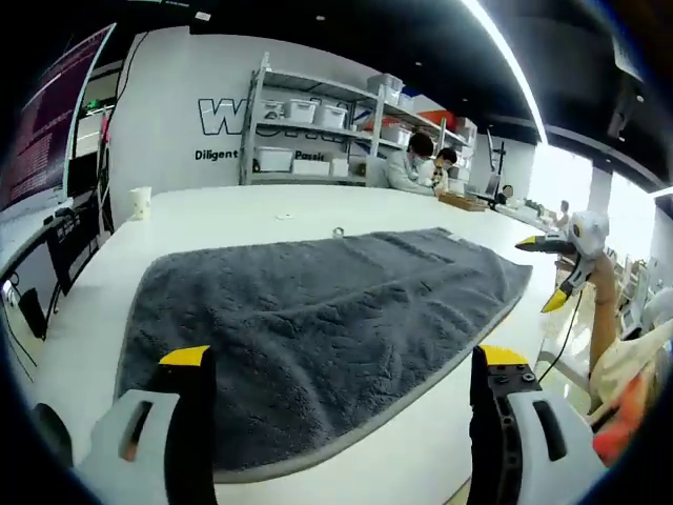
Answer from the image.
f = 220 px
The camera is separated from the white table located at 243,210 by 22 inches.
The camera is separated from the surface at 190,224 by 17 inches.
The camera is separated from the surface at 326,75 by 91 inches.
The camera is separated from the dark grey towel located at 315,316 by 8 inches.
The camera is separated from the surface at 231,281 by 10 inches.
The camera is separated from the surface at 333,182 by 116 inches.
